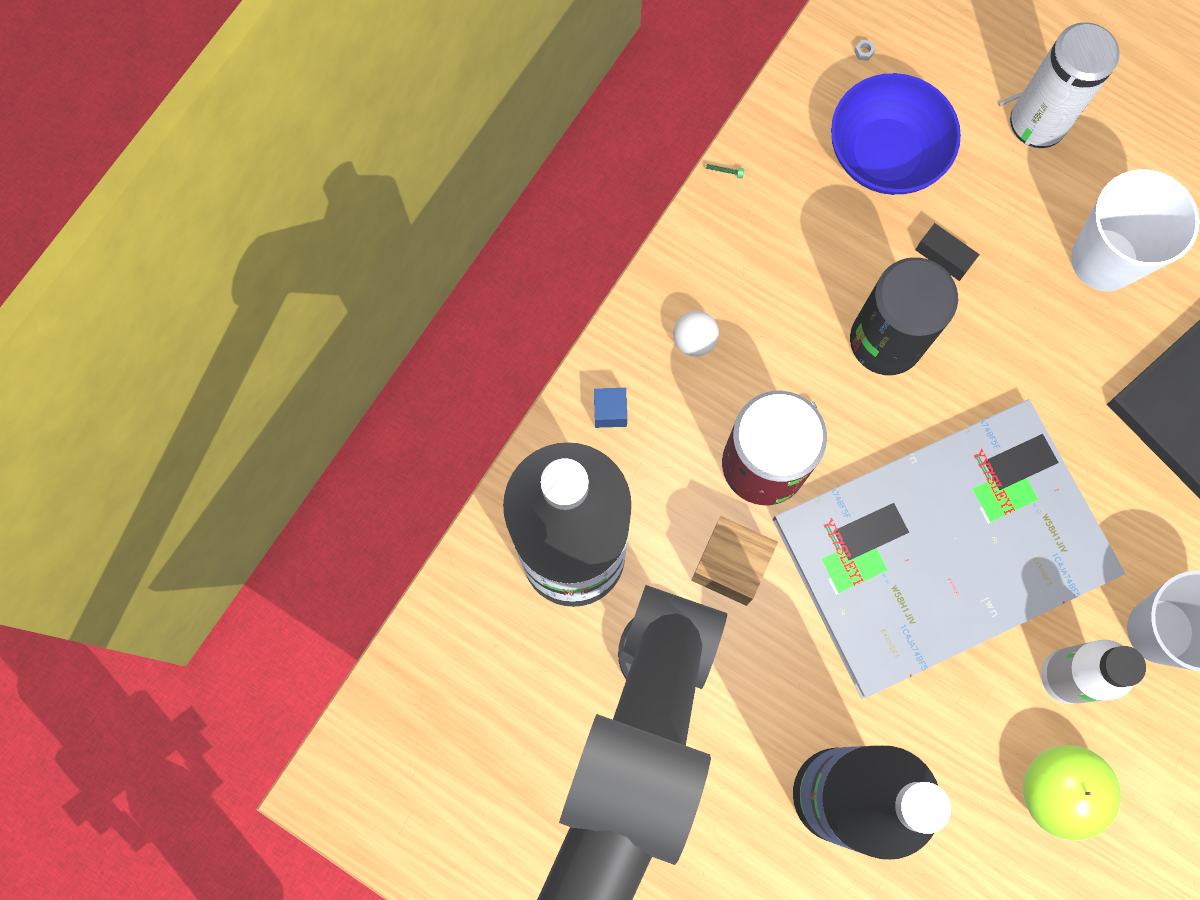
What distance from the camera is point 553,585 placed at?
1012mm

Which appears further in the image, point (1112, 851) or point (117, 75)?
point (117, 75)

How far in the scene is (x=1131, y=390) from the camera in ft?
3.859

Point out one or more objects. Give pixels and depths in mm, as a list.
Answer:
- cube [610, 407]: 1147 mm
- can [773, 447]: 1055 mm

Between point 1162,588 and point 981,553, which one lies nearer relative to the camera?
point 1162,588

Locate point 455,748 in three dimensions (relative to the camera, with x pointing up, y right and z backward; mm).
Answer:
(-247, -119, -1110)

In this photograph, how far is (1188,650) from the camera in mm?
1120

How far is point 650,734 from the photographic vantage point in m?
0.685

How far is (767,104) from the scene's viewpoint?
1.241 metres

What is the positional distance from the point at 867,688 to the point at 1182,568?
295mm

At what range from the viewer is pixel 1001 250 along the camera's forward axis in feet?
3.966

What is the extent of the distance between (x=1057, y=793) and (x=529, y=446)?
511mm

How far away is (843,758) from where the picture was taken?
3.110 feet

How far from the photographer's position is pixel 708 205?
121.8 centimetres

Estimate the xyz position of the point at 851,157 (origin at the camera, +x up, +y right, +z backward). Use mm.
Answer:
(266, 229, -1221)

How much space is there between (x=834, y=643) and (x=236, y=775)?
94.7 cm

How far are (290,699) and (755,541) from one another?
2.932 ft

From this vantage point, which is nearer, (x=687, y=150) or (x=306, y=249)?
(x=306, y=249)
